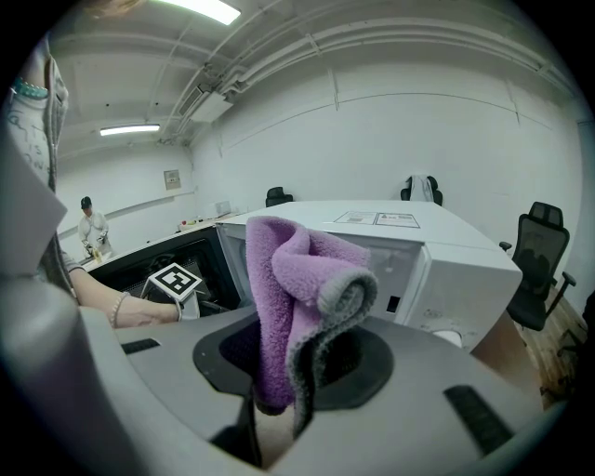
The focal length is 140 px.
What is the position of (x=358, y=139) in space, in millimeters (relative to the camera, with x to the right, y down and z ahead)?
(736, -1177, 1444)

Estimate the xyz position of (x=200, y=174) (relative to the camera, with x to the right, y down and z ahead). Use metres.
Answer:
(-2.819, -1.792, 3.397)

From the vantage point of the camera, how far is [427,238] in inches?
3.67

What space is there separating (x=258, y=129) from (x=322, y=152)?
1.29 meters

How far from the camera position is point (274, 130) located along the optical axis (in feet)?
6.35

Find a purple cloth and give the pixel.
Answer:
[297, 280]

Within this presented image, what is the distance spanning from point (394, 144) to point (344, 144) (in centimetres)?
60.6

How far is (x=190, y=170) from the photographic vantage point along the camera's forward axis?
11.762 feet

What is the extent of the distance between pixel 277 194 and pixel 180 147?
4.04 meters

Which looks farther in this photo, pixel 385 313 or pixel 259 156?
pixel 259 156

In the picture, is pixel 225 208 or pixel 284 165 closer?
pixel 284 165

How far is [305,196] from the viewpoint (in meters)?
2.05

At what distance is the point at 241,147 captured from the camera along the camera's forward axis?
7.763ft

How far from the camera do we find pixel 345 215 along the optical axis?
19.6 cm

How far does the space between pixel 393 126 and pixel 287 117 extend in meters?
1.49

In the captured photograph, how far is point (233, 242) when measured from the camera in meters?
0.31

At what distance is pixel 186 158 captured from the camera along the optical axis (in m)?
3.40

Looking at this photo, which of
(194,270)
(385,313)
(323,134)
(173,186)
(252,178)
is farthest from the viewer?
(173,186)
